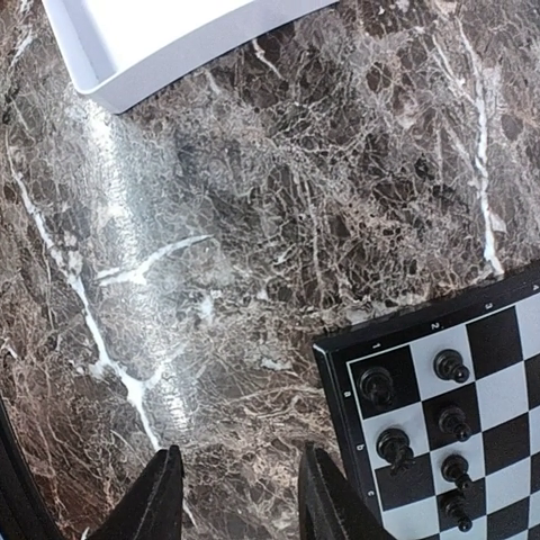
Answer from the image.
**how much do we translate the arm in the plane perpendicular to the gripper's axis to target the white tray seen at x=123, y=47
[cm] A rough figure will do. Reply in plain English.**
To center the white tray on the tool axis, the gripper moves 7 centimetres left and 12 centimetres up.

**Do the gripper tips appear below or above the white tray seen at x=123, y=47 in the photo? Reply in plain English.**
The gripper tips appear below the white tray seen at x=123, y=47 in the photo.

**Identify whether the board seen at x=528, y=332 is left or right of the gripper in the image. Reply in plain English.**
Relative to my fingers, the board is on my right.

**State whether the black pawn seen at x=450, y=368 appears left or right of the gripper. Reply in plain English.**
Aligning the TCP with the black pawn seen at x=450, y=368 requires a shift to the right.

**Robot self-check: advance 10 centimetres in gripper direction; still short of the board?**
No.

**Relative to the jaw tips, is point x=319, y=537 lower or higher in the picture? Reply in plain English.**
Point x=319, y=537 is lower in the picture.

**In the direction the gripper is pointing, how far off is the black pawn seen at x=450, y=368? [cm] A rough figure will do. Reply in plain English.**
The forward offset of the black pawn seen at x=450, y=368 from the gripper's fingertips along the gripper's pointing direction is 6 centimetres.

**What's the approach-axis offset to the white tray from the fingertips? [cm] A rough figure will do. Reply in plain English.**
Depth-wise, along the approach, the white tray lies in front of the fingers by 18 centimetres.

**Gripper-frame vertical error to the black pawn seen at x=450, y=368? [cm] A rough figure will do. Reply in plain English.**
The up/down move of the end effector in its own frame that lines it up with the black pawn seen at x=450, y=368 is 2 centimetres down.

